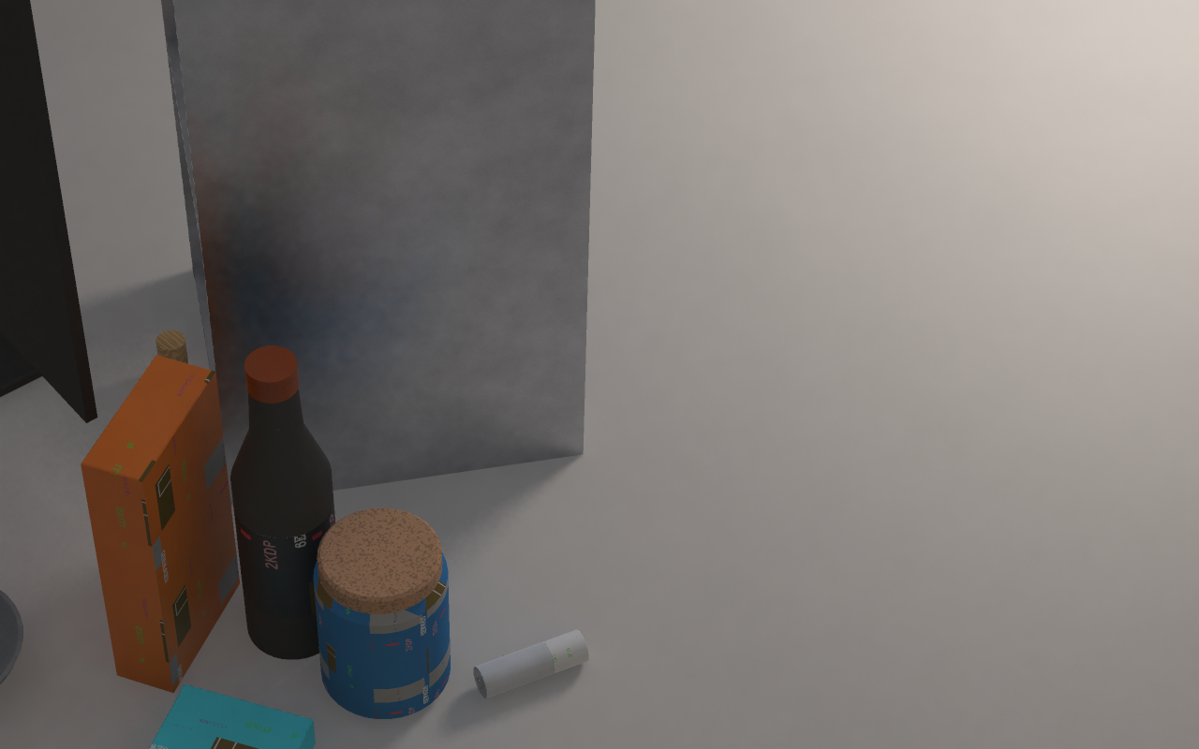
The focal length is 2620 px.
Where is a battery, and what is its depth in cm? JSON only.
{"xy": [530, 664], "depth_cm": 161.4}
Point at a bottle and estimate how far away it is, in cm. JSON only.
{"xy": [279, 508], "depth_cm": 153.8}
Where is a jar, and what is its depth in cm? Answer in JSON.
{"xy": [382, 613], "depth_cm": 153.2}
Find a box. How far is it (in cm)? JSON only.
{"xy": [162, 521], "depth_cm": 152.3}
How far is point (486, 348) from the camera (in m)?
1.676
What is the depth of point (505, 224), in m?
1.604
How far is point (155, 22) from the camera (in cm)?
209.1
